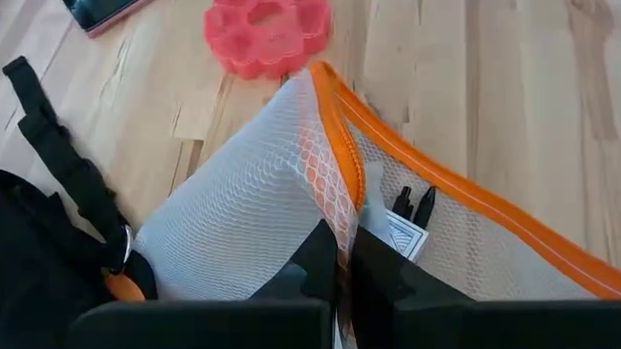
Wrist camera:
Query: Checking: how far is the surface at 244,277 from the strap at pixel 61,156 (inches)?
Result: 8.8 inches
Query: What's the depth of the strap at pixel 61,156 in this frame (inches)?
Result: 11.5 inches
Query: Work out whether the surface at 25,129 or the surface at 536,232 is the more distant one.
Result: The surface at 25,129
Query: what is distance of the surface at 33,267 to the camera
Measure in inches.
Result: 8.4 inches
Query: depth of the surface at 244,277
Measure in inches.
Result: 8.0 inches
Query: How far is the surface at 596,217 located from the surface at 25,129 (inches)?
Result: 19.1 inches
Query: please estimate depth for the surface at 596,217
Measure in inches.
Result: 8.7 inches
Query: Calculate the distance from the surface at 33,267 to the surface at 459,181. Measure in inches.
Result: 12.0 inches
